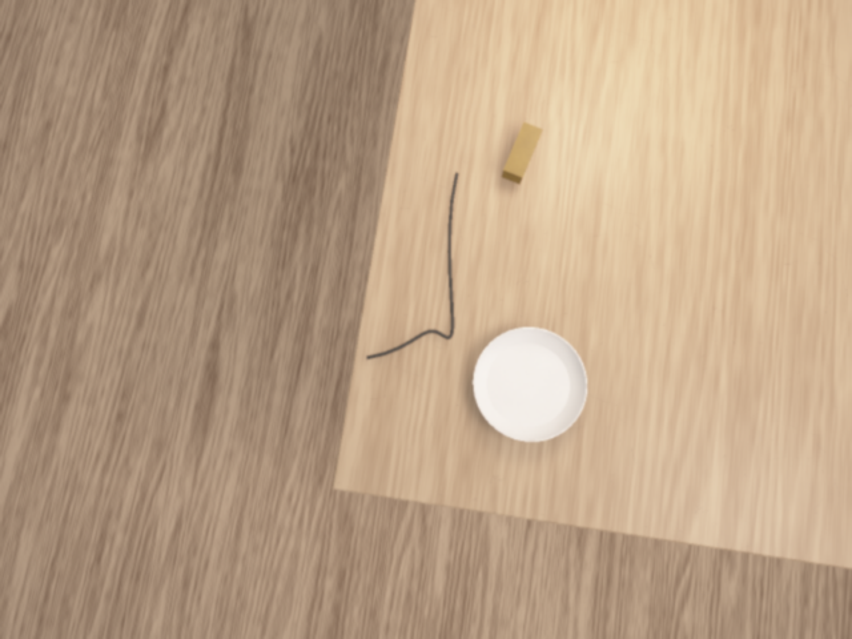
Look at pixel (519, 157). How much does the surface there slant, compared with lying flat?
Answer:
roughly 1 degree
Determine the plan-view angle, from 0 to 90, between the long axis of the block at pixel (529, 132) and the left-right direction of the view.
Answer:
roughly 67 degrees
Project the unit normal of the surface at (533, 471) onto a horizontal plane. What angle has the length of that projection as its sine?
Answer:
roughly 0 degrees
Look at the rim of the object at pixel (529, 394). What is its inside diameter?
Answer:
roughly 13.3 cm
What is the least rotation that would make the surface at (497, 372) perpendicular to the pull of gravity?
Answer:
roughly 1 degree
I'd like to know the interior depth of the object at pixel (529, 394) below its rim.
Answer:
roughly 1.7 cm
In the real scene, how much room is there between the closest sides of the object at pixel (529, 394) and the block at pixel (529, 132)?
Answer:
roughly 18.9 cm
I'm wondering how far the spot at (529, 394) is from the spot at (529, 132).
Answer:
roughly 33.0 cm
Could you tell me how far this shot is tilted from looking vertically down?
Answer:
roughly 10 degrees
